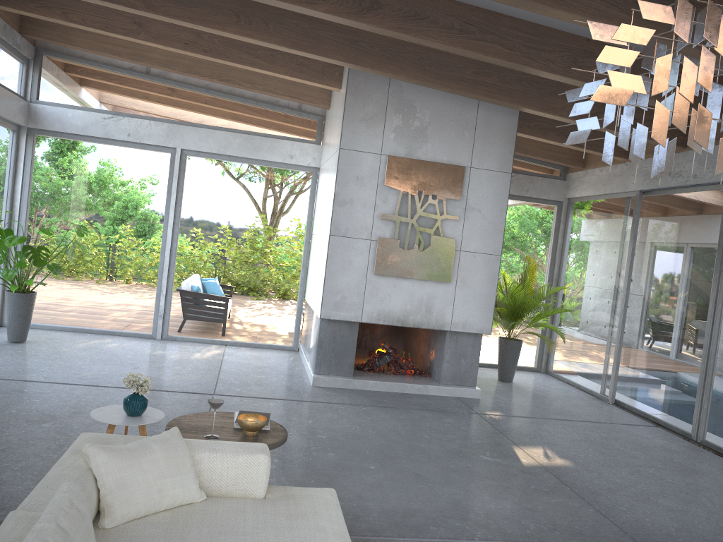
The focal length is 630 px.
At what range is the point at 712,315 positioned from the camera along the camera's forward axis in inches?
258

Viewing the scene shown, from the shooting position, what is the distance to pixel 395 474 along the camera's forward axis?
4581 mm

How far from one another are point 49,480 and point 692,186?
697 centimetres

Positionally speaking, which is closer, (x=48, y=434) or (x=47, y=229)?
(x=48, y=434)

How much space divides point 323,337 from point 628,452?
3354mm

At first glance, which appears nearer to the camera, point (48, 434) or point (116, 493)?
point (116, 493)

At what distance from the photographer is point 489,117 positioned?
7.23 m

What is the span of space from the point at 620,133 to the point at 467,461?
3715 millimetres

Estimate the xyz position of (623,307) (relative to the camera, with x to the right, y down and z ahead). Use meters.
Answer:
(3.33, 0.46, 7.96)

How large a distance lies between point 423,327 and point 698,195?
3392 mm

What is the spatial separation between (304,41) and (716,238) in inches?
187

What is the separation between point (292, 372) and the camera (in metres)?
7.66

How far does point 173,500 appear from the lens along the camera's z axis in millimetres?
2882

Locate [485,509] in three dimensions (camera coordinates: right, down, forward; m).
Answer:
(0.82, 1.58, 4.14)

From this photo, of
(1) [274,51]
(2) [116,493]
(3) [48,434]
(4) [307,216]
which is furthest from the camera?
(4) [307,216]

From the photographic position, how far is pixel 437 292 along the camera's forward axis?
725cm

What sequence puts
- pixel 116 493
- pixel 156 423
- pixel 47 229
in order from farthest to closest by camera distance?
pixel 47 229, pixel 156 423, pixel 116 493

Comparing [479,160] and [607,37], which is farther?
[479,160]

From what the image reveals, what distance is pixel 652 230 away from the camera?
770 centimetres

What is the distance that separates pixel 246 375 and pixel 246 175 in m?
3.08

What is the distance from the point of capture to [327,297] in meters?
7.03

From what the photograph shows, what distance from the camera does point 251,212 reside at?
894cm

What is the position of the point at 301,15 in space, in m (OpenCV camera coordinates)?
(-0.59, -2.54, 6.21)
